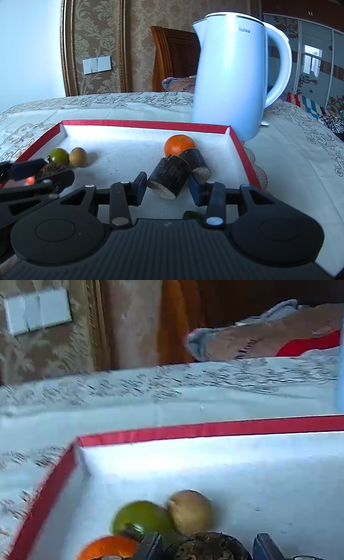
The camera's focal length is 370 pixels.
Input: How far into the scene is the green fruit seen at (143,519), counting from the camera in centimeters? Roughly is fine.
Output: about 20 cm
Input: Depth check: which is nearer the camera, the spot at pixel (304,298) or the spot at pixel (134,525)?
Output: the spot at pixel (134,525)
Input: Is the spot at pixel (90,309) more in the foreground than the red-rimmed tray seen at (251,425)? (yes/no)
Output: no
